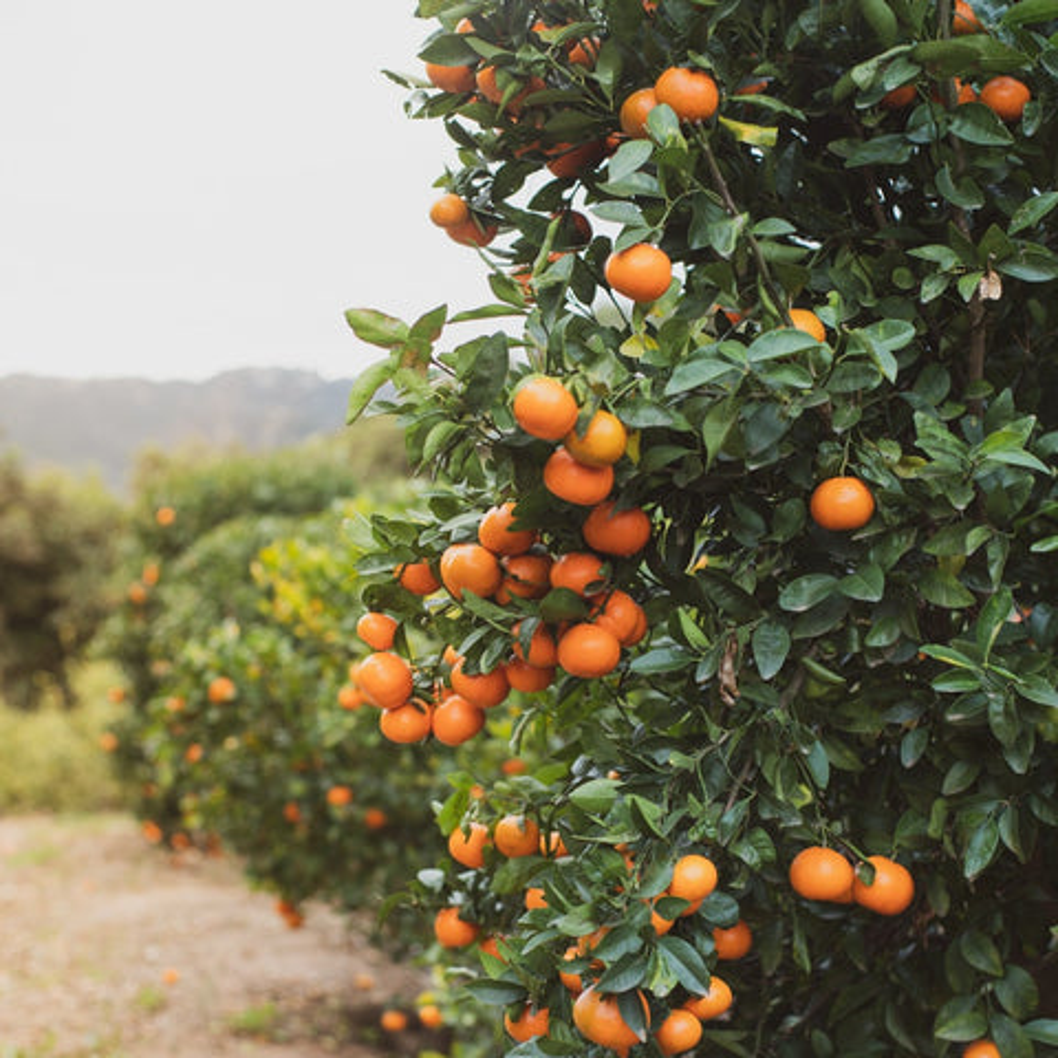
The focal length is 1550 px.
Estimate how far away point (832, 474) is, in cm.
157.4
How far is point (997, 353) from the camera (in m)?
1.771
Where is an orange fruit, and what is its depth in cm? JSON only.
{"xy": [589, 651], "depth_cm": 157.0}
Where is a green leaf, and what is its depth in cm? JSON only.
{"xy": [378, 327], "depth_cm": 154.3}
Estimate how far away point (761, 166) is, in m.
1.679
